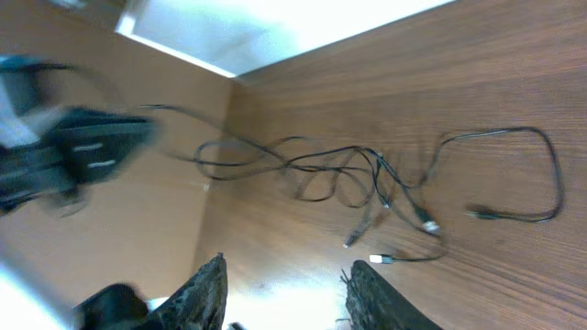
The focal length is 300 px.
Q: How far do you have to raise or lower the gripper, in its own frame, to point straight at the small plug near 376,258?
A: Go 27.8 cm down.
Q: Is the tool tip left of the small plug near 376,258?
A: yep
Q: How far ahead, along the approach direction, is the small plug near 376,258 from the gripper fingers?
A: About 31.6 cm, forward only.
